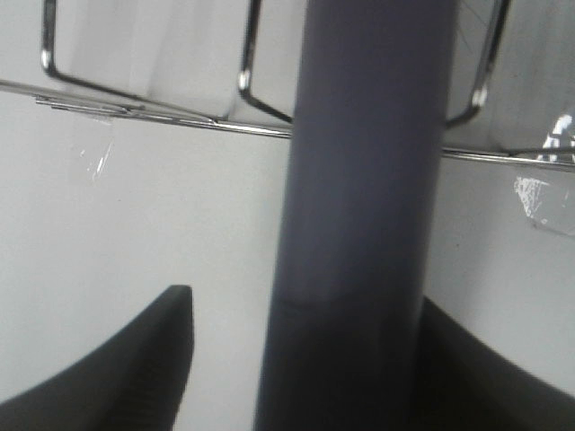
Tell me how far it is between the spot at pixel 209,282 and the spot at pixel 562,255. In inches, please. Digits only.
5.6
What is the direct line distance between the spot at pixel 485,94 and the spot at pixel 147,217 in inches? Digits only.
5.7
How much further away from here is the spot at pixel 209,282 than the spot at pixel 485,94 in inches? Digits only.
1.3
